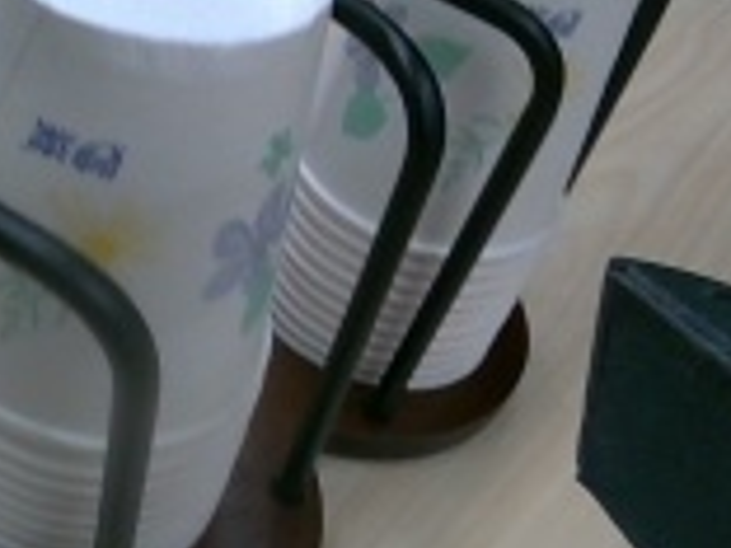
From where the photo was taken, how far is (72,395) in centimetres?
17.1

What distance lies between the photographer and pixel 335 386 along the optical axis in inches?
8.67

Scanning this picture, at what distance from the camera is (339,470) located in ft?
0.899

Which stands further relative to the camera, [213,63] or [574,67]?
[574,67]

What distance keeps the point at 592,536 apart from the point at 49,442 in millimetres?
161

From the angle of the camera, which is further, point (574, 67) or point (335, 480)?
point (335, 480)

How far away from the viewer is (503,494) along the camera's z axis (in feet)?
0.939

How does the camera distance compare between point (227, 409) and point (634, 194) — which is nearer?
point (227, 409)

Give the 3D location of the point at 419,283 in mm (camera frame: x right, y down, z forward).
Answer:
(12, 2, 255)

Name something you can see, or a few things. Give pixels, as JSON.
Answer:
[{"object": "wire hoop", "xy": [7, 306]}]

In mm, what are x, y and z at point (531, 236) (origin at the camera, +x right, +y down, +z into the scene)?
(38, -9, 261)

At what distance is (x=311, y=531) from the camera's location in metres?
0.245

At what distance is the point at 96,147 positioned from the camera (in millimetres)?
140

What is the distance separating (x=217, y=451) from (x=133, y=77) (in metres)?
0.093

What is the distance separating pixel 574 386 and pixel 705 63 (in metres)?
0.238

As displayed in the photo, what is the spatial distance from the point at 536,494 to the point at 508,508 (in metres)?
0.011

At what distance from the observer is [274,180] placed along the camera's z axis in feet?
0.532

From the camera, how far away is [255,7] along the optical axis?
0.484 ft
